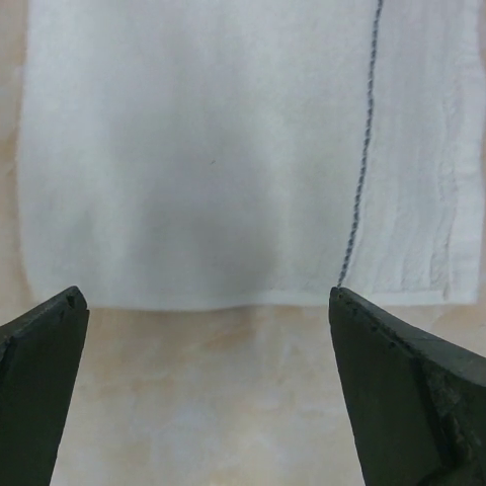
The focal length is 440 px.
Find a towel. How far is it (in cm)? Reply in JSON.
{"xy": [251, 136], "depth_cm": 19.6}
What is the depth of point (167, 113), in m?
0.195
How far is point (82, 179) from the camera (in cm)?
19.2
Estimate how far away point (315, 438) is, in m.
0.192
